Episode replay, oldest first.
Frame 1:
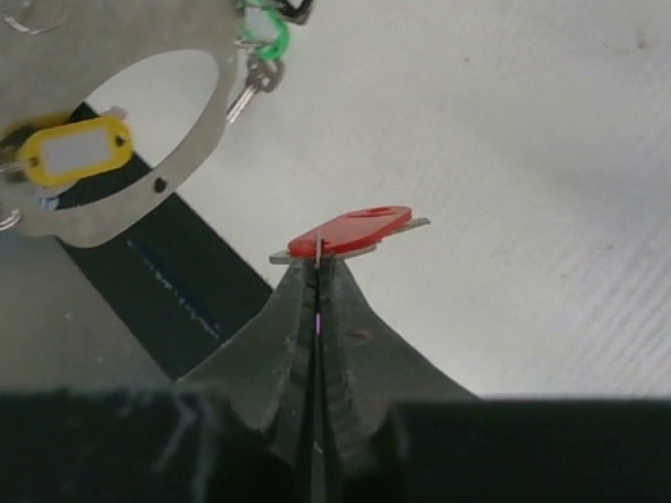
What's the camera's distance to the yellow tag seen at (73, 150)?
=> 0.256 meters
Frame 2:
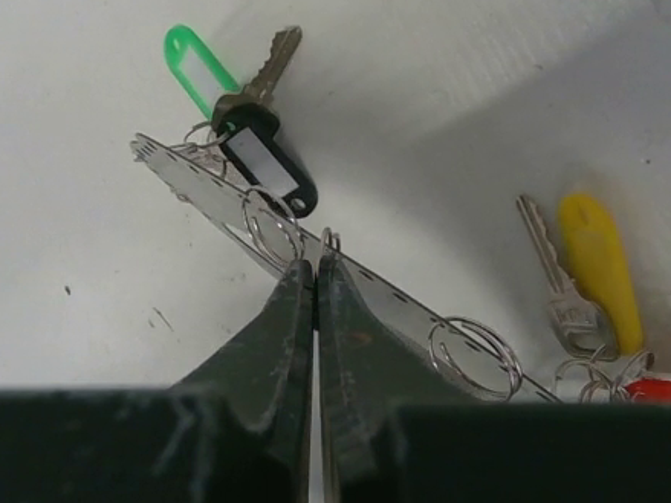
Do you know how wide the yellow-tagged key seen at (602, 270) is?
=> 0.015 meters
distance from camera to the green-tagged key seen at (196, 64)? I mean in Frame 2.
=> 0.260 meters
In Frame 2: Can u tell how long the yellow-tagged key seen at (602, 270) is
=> 0.049 meters
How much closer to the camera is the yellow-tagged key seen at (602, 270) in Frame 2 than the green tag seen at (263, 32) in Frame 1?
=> 0.175 meters
